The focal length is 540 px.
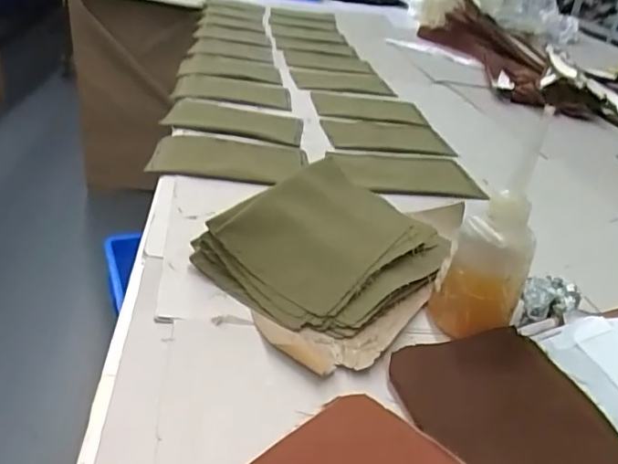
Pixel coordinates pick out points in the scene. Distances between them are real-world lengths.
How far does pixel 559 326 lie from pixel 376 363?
152 millimetres

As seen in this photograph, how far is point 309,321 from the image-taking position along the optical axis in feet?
1.349

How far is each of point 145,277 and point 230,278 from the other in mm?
69

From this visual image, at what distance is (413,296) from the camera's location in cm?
45.9

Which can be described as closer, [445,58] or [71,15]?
[445,58]

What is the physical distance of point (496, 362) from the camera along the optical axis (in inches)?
15.48

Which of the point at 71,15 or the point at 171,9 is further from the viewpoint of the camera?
the point at 71,15

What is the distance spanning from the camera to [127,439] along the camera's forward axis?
309mm

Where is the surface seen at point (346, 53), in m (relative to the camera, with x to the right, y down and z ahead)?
(0.084, -0.405, 1.218)

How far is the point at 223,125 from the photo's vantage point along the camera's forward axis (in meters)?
0.720

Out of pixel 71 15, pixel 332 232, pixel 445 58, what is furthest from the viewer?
pixel 71 15

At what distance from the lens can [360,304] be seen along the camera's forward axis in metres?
0.427

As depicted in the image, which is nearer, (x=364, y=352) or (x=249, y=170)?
(x=364, y=352)

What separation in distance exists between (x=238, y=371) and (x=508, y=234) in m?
0.218

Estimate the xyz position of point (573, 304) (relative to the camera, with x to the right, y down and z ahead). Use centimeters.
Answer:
(21.0, 5.8, 43.2)

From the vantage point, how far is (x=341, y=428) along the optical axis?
1.095ft

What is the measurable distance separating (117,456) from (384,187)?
1.425 ft

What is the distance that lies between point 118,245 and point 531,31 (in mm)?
1175

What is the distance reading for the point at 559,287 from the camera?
1.444ft

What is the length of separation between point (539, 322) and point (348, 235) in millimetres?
173

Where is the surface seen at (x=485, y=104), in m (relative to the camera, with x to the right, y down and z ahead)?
(0.328, -0.237, 1.008)

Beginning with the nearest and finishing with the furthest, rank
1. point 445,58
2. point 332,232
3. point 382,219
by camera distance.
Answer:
point 332,232 < point 382,219 < point 445,58

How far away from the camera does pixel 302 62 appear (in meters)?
1.122
